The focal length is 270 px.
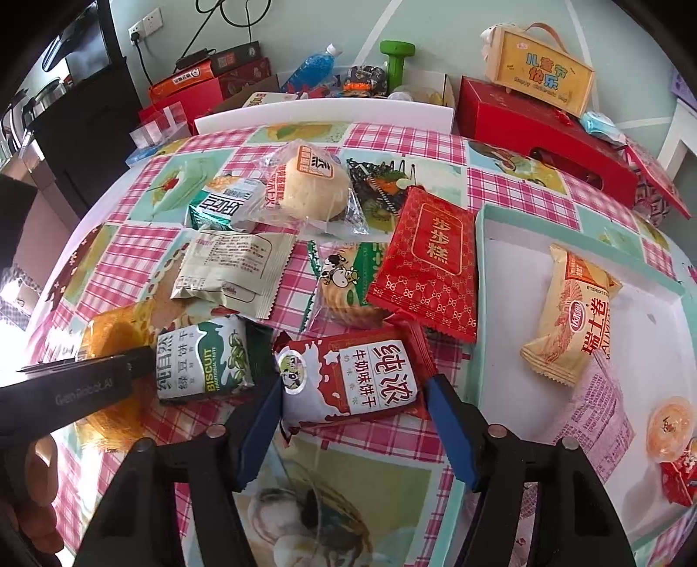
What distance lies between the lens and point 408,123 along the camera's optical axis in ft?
0.89

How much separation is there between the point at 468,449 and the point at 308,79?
0.64 metres

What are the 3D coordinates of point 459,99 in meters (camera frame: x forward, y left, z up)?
(0.403, -0.222, 0.437)

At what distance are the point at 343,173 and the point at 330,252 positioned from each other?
63 millimetres

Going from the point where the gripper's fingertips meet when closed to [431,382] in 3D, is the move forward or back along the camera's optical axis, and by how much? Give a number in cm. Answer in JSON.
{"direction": "back", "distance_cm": 2.2}

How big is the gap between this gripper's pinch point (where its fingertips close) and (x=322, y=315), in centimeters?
4.5

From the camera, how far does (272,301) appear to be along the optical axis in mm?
163

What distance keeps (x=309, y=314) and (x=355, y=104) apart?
11.29 inches

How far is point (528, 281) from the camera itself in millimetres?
159

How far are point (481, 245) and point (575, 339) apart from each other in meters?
0.08

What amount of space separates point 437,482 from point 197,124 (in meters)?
0.55

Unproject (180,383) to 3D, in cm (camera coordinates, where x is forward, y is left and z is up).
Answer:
(11.4, 9.0, -3.9)

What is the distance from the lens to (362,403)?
110mm

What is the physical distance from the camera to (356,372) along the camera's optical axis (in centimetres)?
11.7

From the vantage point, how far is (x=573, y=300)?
112 millimetres

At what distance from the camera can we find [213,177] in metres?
0.24

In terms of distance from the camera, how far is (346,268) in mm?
152

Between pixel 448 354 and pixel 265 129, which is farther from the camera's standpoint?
pixel 265 129

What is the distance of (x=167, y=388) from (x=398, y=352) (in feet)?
0.40

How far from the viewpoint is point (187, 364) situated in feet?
0.39

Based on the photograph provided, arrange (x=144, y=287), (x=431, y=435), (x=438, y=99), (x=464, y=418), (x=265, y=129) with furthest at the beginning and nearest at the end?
(x=438, y=99) → (x=265, y=129) → (x=144, y=287) → (x=431, y=435) → (x=464, y=418)

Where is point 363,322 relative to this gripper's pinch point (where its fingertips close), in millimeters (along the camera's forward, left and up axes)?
(15, -4, 28)

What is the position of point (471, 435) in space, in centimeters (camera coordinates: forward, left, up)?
(6.9, -3.5, -3.8)

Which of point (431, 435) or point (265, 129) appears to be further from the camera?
point (265, 129)

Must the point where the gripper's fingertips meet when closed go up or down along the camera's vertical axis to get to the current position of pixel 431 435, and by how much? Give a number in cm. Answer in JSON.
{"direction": "down", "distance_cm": 2.8}

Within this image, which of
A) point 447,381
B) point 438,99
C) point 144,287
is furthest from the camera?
point 438,99

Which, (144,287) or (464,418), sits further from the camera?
(144,287)
